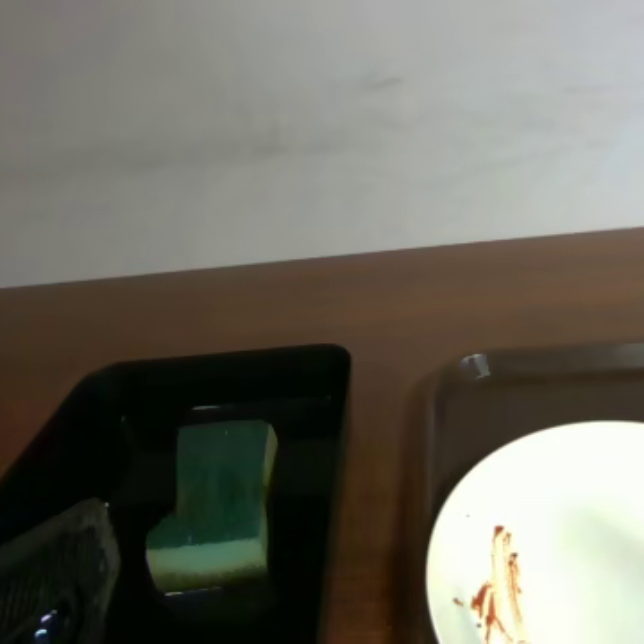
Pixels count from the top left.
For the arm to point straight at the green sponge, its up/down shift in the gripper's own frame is 0.143 meters down.
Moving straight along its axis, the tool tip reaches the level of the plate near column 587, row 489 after 0.168 meters.
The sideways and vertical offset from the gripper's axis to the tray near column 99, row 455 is 0.200 meters left and 0.173 meters down.
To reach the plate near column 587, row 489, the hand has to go right.
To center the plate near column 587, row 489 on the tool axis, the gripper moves 0.098 meters right and 0.143 meters down.
